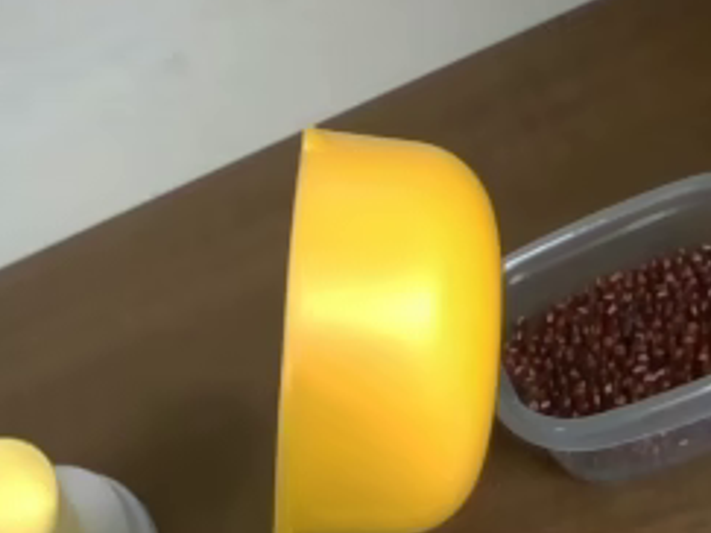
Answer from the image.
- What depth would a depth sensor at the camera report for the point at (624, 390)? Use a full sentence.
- The depth of the point at (624, 390) is 43 cm.
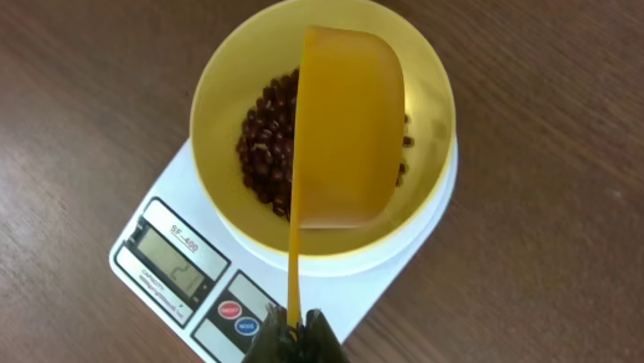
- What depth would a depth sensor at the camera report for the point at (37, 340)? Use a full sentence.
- The depth of the point at (37, 340) is 28 cm.
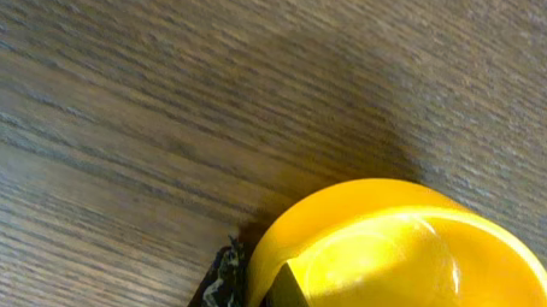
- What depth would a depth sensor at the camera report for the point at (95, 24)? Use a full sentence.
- The depth of the point at (95, 24) is 8 cm.
